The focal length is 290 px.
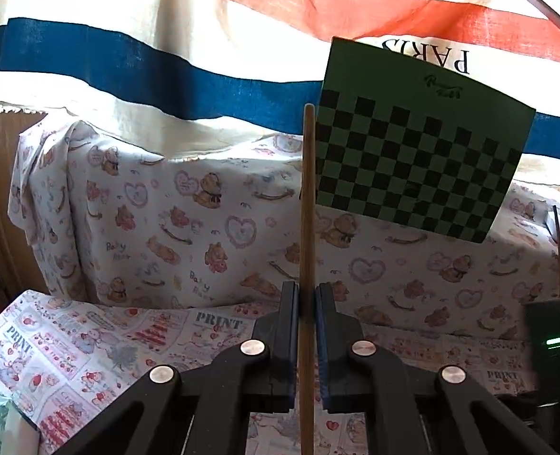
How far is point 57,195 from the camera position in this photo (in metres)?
0.292

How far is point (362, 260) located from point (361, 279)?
0.077 ft

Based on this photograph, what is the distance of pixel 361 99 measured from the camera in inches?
7.35

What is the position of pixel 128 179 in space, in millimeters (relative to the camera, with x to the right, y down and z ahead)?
(-171, -51, 294)

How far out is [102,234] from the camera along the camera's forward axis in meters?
0.314

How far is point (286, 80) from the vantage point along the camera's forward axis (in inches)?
10.14

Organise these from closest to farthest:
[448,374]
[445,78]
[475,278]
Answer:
[448,374] < [445,78] < [475,278]

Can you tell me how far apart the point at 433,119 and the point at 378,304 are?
0.202 meters

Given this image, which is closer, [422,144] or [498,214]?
[422,144]

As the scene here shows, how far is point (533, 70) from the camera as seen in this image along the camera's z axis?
229mm

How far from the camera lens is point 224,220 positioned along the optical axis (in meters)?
0.290

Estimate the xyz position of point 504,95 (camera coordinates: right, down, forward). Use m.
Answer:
(0.167, -0.099, 0.154)

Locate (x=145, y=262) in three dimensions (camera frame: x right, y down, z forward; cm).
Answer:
(-17.3, 4.6, 34.7)

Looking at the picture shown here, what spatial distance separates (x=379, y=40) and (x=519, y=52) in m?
0.203

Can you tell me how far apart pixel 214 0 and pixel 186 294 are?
31.4 cm

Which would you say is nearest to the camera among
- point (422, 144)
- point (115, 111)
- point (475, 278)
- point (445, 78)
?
point (445, 78)

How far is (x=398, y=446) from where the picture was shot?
43 mm

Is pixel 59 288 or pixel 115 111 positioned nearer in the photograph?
pixel 115 111

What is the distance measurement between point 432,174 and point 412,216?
40 mm

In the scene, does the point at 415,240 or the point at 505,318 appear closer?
the point at 415,240

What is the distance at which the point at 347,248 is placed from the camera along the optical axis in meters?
0.273

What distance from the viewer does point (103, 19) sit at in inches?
7.60

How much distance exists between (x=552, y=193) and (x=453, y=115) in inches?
12.39
